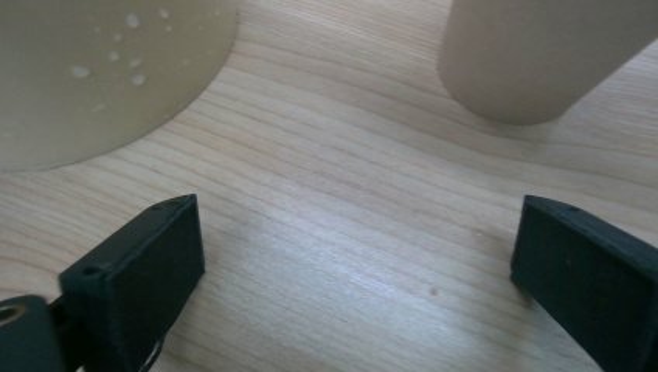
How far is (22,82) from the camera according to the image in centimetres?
8.5

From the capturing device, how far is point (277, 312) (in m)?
0.096

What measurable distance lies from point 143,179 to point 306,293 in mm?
68

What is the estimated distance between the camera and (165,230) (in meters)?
0.069

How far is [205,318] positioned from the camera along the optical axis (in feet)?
0.314

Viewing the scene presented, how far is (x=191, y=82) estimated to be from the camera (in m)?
0.123

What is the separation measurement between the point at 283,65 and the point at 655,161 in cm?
14.0

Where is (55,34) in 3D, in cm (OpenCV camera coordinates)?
(-6.6, -3.6, 8.1)

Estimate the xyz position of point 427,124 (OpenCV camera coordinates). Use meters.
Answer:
(0.037, -0.022, 0.124)

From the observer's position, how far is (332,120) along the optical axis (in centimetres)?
12.5

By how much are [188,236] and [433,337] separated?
7.1 cm

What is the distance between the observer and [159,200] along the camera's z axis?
11.2 cm

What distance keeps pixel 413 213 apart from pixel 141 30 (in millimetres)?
98

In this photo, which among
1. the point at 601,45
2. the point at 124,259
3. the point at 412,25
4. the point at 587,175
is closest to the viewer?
the point at 124,259

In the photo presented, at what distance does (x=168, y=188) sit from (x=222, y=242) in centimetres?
2.8

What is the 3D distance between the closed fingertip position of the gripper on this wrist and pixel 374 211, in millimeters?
7

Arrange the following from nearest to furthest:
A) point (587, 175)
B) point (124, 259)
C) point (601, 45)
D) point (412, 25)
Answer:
point (124, 259)
point (601, 45)
point (587, 175)
point (412, 25)

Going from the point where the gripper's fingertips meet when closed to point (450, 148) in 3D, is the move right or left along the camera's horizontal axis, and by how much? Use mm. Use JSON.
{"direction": "right", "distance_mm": 35}

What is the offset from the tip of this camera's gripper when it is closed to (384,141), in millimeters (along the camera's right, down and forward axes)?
(11, -22, 8)

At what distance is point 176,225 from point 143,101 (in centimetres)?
6.0

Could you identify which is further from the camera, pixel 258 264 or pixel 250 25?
pixel 250 25

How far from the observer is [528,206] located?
0.079 metres

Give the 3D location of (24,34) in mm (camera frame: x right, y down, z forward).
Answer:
(-69, -35, 77)

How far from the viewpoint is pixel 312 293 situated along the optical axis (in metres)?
0.099

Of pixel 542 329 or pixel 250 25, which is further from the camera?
pixel 250 25

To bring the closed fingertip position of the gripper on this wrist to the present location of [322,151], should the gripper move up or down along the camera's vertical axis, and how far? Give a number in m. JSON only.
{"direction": "up", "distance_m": 0.019}

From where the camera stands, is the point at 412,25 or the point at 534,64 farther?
the point at 412,25
